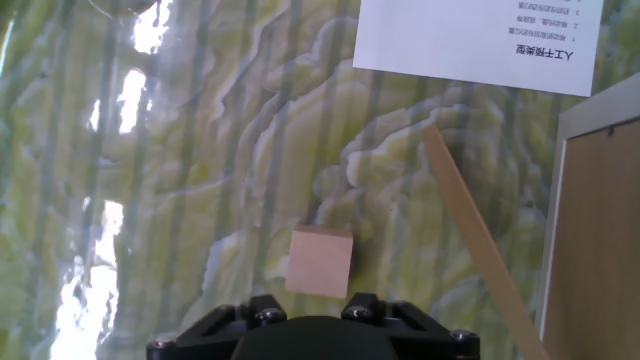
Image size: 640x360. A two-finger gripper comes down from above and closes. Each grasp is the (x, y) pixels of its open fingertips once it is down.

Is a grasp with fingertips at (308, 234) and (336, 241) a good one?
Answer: No

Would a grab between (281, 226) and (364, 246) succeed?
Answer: Yes

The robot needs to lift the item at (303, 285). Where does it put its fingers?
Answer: [[278, 252], [360, 263]]

